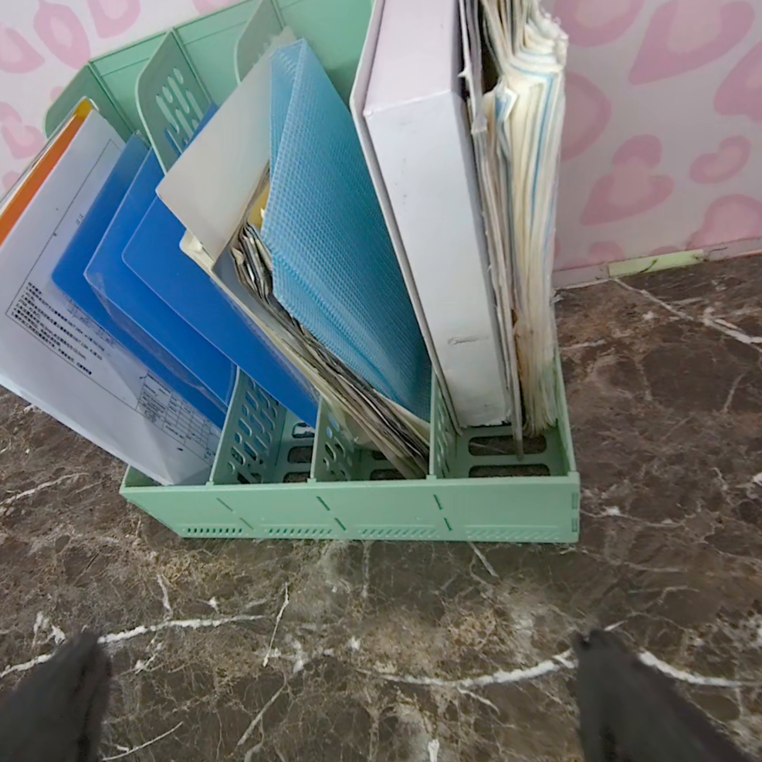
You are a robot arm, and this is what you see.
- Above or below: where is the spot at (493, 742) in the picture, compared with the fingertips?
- below
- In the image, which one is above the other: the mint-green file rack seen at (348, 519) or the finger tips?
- the mint-green file rack seen at (348, 519)
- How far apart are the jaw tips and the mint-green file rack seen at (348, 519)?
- 0.288 meters
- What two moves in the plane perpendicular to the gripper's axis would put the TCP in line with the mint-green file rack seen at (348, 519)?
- 0.006 meters to the right, 0.174 meters down
